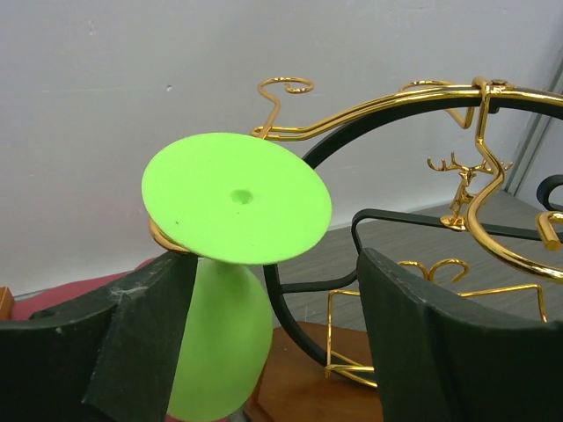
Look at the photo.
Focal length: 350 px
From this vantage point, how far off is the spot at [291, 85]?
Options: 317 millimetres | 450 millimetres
450 millimetres
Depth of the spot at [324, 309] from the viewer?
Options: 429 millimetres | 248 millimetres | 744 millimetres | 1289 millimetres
429 millimetres
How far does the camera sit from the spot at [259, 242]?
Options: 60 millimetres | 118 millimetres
118 millimetres
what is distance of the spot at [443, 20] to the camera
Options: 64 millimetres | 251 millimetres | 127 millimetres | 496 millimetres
496 millimetres
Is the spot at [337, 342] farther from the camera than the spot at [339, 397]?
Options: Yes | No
Yes
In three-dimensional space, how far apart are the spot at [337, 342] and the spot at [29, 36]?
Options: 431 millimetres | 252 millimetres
431 millimetres
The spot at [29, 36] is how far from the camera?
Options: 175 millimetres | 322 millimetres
322 millimetres
